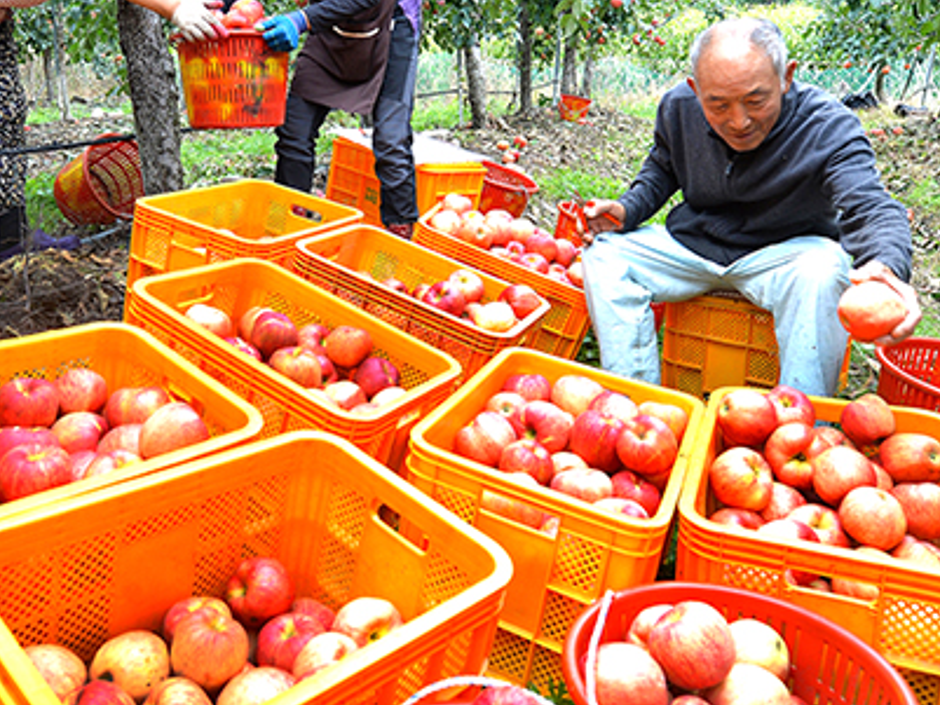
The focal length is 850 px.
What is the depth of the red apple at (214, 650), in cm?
175.2
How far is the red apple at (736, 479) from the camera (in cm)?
234.8
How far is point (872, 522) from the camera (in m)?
2.213
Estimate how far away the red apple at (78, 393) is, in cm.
245.1
